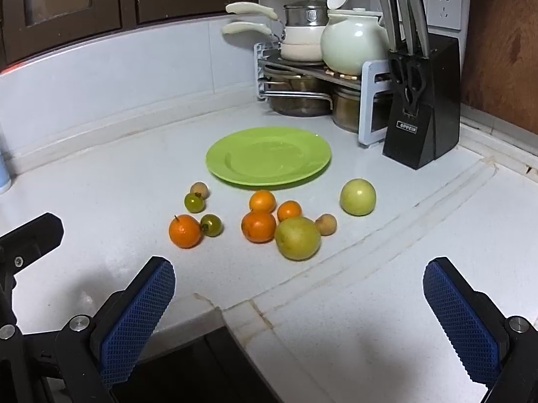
Looking at this image, is the green apple too wide for a gripper whose fingers open to 1 inch? Yes
Is the pear farther from the camera or closer to it than the bare green plate located at column 268, row 156? Closer
For reaching the bare green plate located at column 268, row 156, does the pear go up or down in the picture? Up
